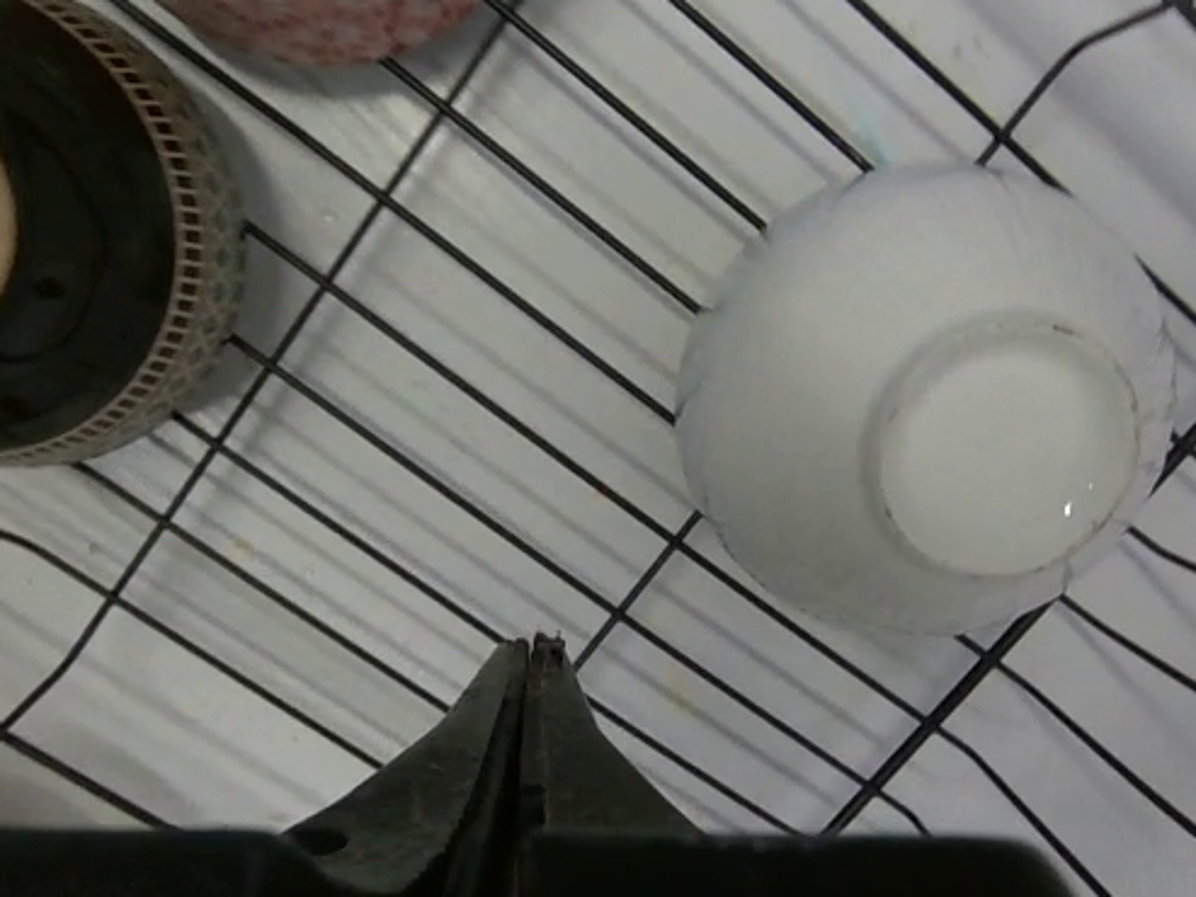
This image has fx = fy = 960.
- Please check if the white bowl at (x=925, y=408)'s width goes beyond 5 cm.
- yes
